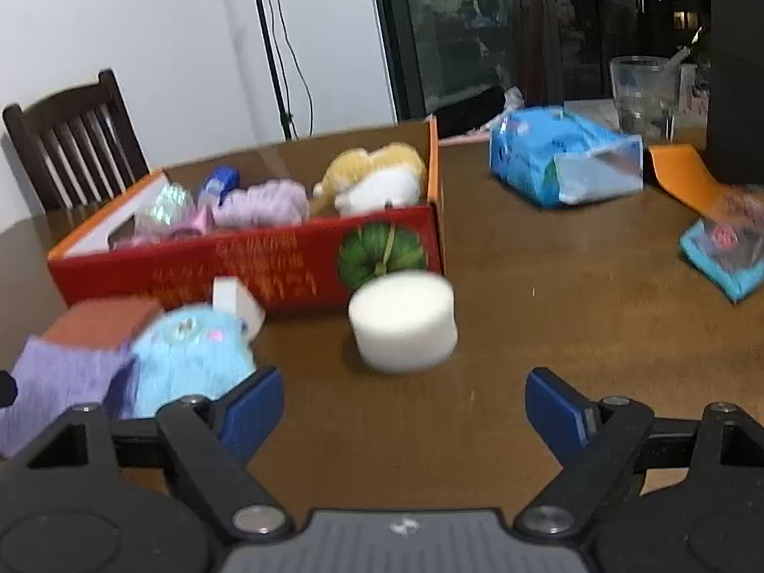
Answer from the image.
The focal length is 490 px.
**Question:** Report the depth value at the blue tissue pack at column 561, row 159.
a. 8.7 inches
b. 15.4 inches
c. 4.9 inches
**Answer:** b

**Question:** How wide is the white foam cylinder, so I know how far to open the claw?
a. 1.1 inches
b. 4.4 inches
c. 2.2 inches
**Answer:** c

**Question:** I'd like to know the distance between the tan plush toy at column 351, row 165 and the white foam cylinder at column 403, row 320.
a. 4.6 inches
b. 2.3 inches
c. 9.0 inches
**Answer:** c

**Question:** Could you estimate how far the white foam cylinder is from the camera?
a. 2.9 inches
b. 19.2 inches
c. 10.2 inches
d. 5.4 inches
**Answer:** c

